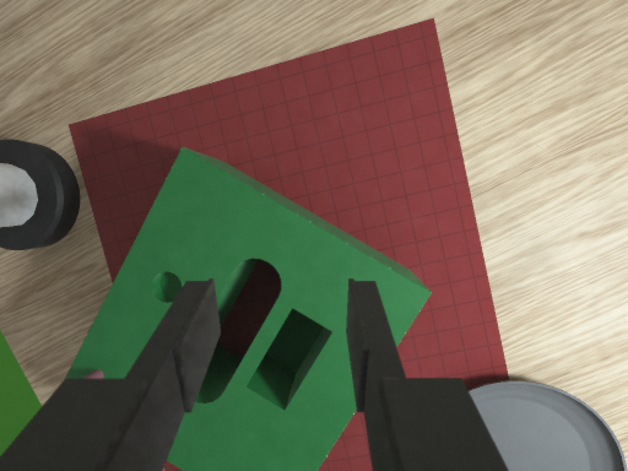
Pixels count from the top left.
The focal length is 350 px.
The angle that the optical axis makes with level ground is 83°.
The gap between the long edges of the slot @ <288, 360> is 28 millimetres.
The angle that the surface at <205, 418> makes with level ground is 0°.
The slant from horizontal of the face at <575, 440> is 1°.
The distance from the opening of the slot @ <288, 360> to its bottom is 50 millimetres.
